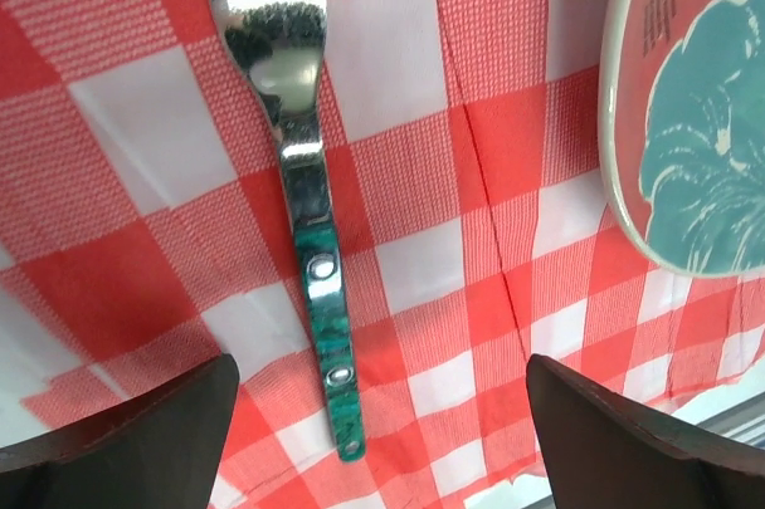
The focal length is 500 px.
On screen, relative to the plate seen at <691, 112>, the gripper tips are lower.
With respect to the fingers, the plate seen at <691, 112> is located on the right.
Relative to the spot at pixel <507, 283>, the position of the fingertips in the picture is lower.
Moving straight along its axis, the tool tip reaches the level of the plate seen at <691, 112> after 59 millimeters.
